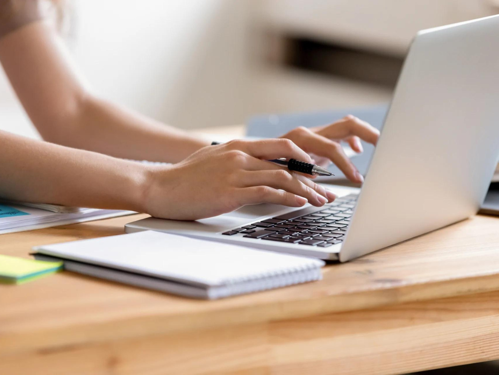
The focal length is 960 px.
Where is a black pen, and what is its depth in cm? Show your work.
Position in the image: (297, 166)
Endpoints: (211, 143), (333, 175)
Size in pixels = √((333 - 211)² + (175 - 143)²) = 126 px
Actual size ≈ 11.1 cm
Depth = focal length × actual size / size in pixels = 960 × 11.1 / 126 = 84.6 cm
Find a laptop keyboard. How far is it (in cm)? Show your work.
Position in the image: (305, 225)
Endpoints: (222, 234), (350, 217)
Size in pixels = √((350 - 222)² + (234 - 217)²) = 129 px
Actual size ≈ 11.0 cm
Depth = focal length × actual size / size in pixels = 960 × 11.0 / 129 = 81.9 cm
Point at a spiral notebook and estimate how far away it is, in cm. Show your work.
Position in the image: (181, 265)
Endpoints: (35, 253), (319, 275)
Size in pixels = √((319 - 35)² + (275 - 253)²) = 285 px
Actual size ≈ 20.8 cm
Depth = focal length × actual size / size in pixels = 960 × 20.8 / 285 = 70.1 cm
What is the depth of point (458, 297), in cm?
73.2
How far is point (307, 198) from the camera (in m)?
0.836
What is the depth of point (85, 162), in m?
0.862
